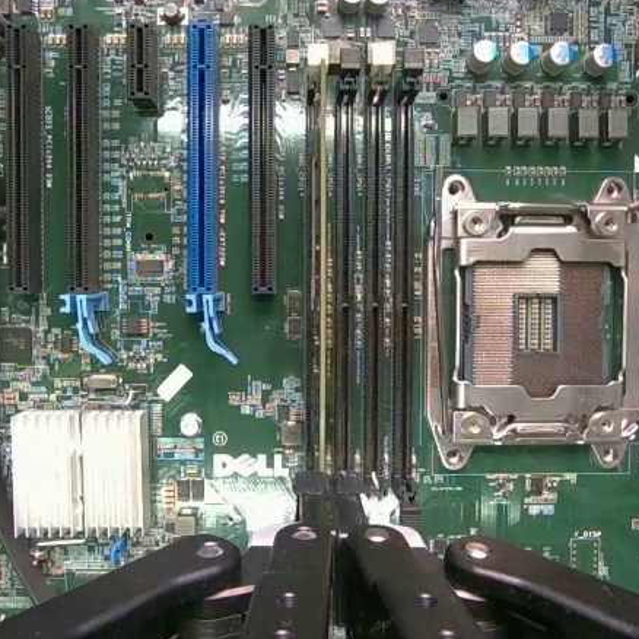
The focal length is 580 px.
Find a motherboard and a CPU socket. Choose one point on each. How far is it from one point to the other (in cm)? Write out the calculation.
Motherboard: pixel (273, 242), depth ≈ 19.9 cm
CPU socket: pixel (533, 292), depth ≈ 20.0 cm
Offset in the image plane ≈ 9.2 cm
Depth offset = 20.0 − 19.9 = 0.1 cm
Total distance = √(offset in the image plane² + depth offset²) = √(9.2² + 0.1²) = 9.2 cm
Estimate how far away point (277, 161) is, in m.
0.201
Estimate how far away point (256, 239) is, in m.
0.198
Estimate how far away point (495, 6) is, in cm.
20.1
